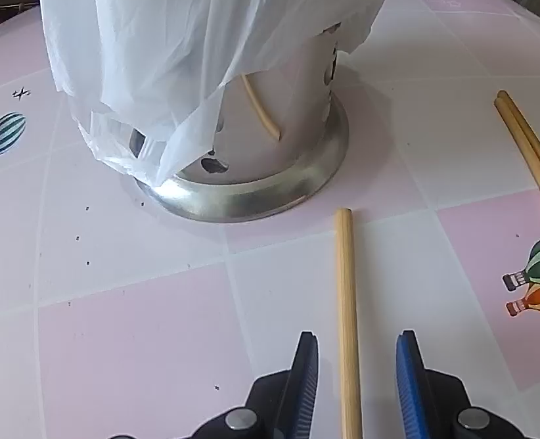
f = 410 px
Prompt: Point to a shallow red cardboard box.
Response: No shallow red cardboard box visible.

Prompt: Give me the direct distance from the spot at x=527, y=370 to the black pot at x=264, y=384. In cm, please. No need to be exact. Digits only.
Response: Not in frame.

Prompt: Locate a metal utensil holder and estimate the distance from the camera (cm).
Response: x=284, y=156, 18cm

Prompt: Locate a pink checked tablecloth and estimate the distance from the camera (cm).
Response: x=93, y=321, 16cm

